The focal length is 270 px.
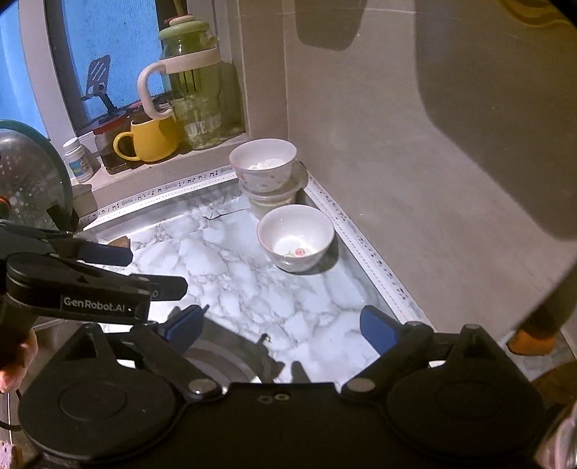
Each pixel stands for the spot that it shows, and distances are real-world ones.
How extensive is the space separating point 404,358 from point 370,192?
0.269 m

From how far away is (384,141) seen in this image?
0.248 m

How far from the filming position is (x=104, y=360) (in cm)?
5.7

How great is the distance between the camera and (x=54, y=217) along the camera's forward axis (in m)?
0.348

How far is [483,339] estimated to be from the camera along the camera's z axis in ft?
0.229

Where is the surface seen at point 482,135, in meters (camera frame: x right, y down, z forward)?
(0.139, -0.076, 0.138)

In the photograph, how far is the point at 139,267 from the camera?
1.387ft

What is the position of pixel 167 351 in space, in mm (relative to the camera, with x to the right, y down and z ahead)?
(-34, 31, 69)

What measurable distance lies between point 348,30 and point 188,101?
0.942 feet

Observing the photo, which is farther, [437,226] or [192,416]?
[437,226]

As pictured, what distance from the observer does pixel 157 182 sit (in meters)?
0.453

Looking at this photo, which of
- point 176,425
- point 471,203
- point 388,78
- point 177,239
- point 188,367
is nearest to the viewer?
point 176,425

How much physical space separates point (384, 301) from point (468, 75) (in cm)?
26.9

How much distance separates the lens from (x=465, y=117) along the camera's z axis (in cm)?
14.6

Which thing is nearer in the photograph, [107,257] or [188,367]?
[188,367]

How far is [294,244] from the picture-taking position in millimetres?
442

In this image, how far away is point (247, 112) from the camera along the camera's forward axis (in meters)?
0.434

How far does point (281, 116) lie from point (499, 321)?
45.9cm

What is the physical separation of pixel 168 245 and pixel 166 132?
0.662ft

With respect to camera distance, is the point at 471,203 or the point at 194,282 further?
the point at 194,282

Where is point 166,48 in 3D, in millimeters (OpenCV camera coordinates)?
(-187, -315, 316)

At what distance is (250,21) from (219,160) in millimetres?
261

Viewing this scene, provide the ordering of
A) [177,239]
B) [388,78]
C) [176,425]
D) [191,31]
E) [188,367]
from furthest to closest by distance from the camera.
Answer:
[177,239] → [191,31] → [388,78] → [188,367] → [176,425]
